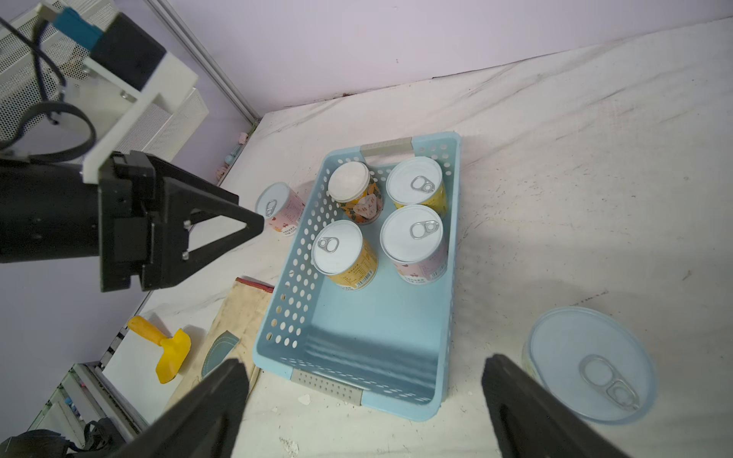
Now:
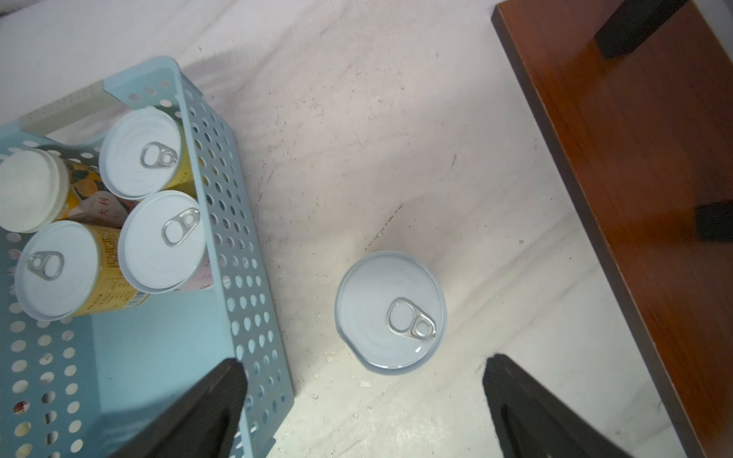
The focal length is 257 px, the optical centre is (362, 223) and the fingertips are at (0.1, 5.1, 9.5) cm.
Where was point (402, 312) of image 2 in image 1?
[600, 369]
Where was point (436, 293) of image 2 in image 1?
[648, 371]
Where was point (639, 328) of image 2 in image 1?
out of view
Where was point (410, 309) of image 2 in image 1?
[610, 371]
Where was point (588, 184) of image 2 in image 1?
out of view
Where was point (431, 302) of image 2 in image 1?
[637, 377]
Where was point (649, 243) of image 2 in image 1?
out of view
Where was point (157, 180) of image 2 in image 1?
[417, 197]
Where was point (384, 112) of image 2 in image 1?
[606, 209]
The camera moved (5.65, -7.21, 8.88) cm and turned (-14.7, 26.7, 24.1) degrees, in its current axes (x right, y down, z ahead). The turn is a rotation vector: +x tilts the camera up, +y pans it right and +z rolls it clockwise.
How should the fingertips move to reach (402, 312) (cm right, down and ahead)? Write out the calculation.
Same point in image 1: (600, 369)
Lens distortion: small
Without the rotation = (600, 369) rotated by (14.7, -26.7, -24.1) degrees = (445, 213)
Shift in y = 213 - 312 = -99 px
Pixels from centre = 213 - 223 = -10 px
Depth = (focal length * move down - pixels from centre * move ahead) / shift = (257 * (-7.21) - (-10) * 8.88) / (-99) = (-1852.97 - (-88.8)) / (-99) = -1764.17 / (-99) = 17.8 cm
Right of the camera ≈ 2.8 cm
Down from the camera ≈ 5.7 cm
Offset = (right, down, depth) - fingertips = (2.8, 5.7, 17.8) - (0.1, 5.1, 9.5) = (2.7, 0.6, 8.3) cm
Between the fingers? no
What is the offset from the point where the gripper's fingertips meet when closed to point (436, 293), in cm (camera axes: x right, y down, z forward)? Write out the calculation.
Same point in image 1: (648, 371)
Lens distortion: small
Without the rotation = (648, 371) rotated by (14.7, -26.7, -24.1) degrees = (468, 200)
Shift in y = 200 - 293 = -93 px
Pixels from centre = 200 - 223 = -23 px
Depth = (focal length * move down - pixels from centre * move ahead) / shift = (257 * (-7.21) - (-23) * 8.88) / (-93) = (-1852.97 - (-204.24)) / (-93) = -1648.73 / (-93) = 17.7 cm
Right of the camera ≈ 5.1 cm
Down from the camera ≈ 4.5 cm
Offset = (right, down, depth) - fingertips = (5.1, 4.5, 17.7) - (0.1, 5.1, 9.5) = (5.0, -0.6, 8.2) cm
Between the fingers? no
